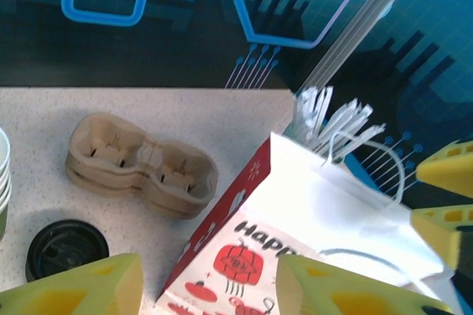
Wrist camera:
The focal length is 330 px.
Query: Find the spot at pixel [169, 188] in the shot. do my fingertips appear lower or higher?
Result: lower
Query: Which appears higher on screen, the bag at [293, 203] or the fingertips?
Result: the bag at [293, 203]
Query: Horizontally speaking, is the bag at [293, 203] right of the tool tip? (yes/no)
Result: yes
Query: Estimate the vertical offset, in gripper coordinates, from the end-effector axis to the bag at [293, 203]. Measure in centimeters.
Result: 9.6 cm down
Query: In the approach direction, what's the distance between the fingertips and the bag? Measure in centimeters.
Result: 16.4 cm
